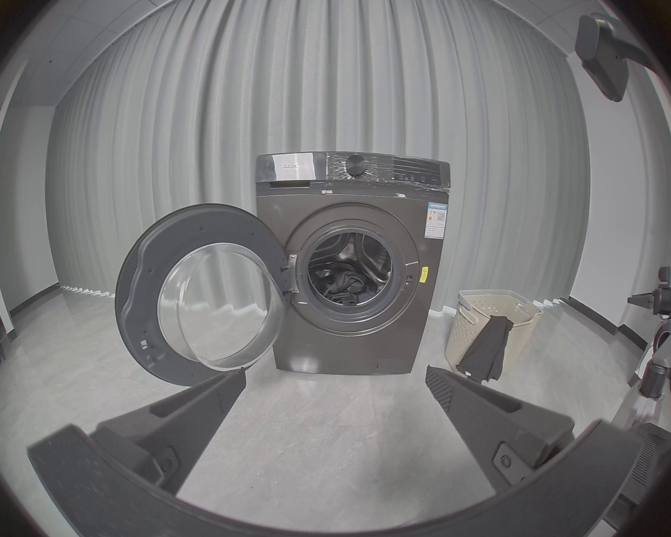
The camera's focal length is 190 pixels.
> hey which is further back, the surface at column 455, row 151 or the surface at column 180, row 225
The surface at column 455, row 151.
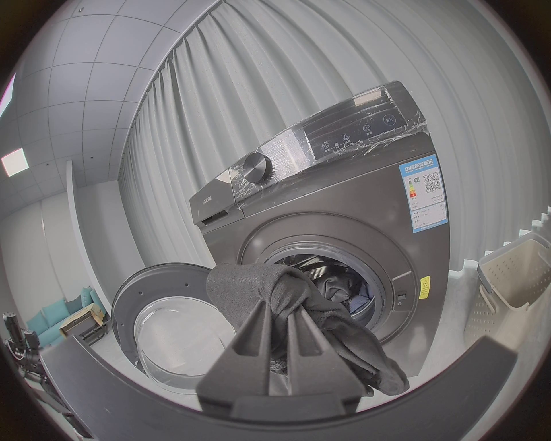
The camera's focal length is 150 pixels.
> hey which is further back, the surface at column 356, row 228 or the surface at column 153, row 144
The surface at column 153, row 144.
